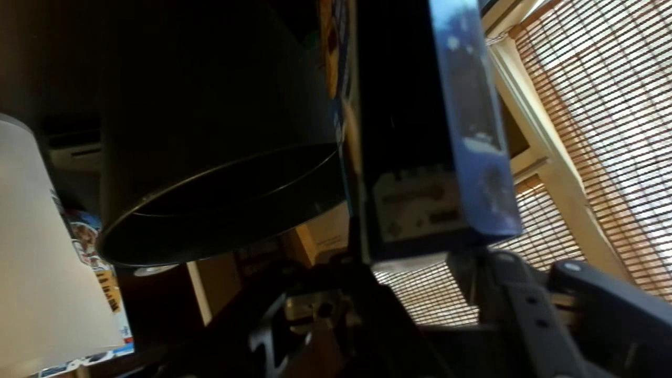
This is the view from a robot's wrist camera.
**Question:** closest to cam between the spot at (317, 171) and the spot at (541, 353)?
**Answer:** the spot at (541, 353)

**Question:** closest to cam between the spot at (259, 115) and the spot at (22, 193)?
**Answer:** the spot at (259, 115)

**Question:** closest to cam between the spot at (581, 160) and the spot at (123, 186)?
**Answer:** the spot at (123, 186)

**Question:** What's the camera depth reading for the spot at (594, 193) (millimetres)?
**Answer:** 1213 mm

